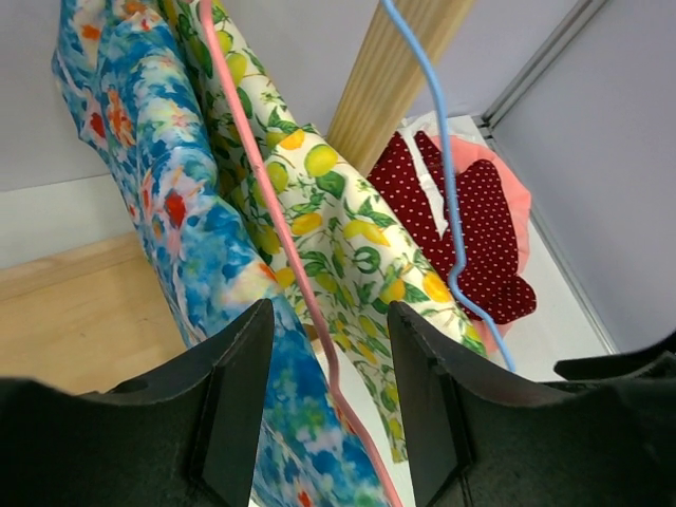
<question>closer to the fingers: the blue floral garment located at (118,69) or the lemon-print garment located at (364,263)</question>
<answer>the lemon-print garment</answer>
